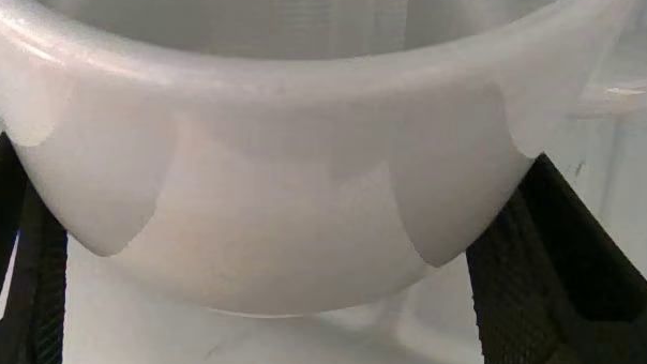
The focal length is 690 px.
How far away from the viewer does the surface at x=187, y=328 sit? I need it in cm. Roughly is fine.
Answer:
16 cm
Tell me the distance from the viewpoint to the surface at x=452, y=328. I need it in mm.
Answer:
158 mm
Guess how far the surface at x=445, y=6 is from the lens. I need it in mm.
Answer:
142 mm
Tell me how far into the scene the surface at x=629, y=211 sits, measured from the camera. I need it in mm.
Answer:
169 mm
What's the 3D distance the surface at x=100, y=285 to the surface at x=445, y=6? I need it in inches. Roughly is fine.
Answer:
4 in
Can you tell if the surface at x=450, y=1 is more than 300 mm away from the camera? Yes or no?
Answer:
no
